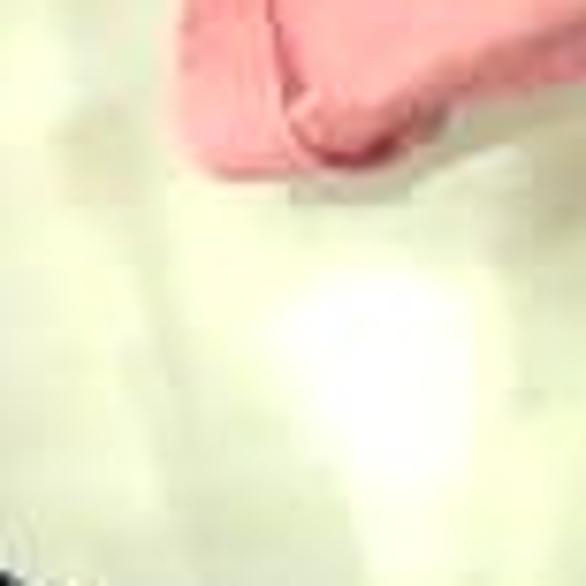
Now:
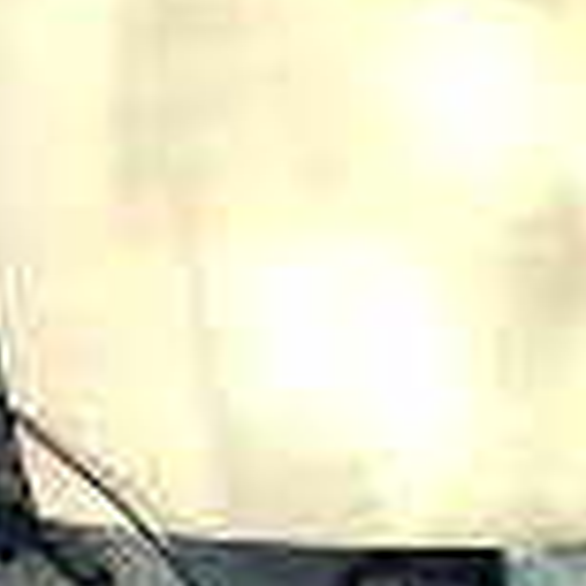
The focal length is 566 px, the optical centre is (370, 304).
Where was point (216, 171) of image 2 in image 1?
[153, 351]
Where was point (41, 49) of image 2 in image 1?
out of view
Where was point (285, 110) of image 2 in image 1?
[216, 275]
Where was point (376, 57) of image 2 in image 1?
[314, 199]
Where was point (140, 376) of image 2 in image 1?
[124, 562]
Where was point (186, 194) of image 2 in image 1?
[126, 377]
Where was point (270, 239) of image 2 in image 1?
[229, 426]
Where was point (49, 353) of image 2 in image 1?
[28, 535]
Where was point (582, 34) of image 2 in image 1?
[578, 138]
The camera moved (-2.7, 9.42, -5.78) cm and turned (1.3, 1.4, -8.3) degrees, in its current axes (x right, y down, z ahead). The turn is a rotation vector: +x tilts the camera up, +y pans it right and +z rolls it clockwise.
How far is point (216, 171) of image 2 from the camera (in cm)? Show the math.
In image 1: (153, 351)
Lens distortion: too large to triangulate
Estimated depth ≈ 33.3 cm
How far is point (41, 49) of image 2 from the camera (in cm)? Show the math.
In image 1: out of view, so can't triangulate
Estimated depth ≈ 35.4 cm
